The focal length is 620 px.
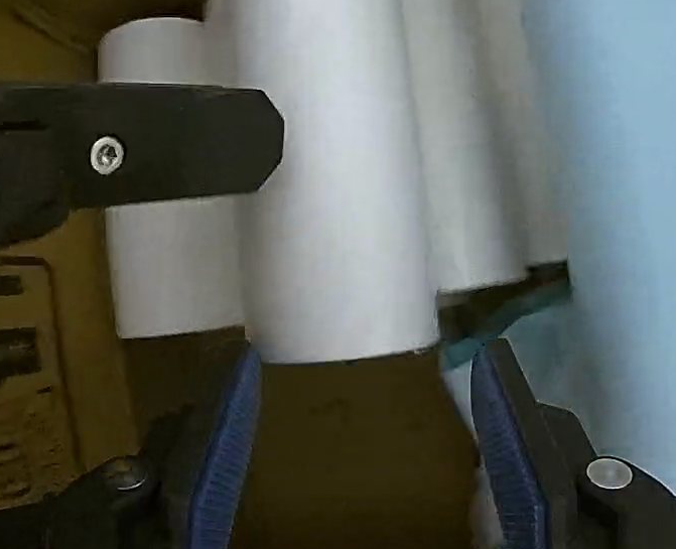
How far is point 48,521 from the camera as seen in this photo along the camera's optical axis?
7.0 cm

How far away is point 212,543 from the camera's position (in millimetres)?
78

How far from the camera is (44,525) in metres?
0.070

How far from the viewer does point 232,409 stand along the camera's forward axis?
97 millimetres

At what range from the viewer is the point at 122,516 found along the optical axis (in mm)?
71

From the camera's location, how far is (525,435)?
9.3cm

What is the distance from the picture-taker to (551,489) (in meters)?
0.081

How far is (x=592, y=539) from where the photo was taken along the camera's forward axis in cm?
7.4

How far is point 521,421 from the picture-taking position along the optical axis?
0.095 meters

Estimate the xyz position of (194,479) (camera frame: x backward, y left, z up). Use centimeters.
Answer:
(-7.9, 1.9, -2.8)
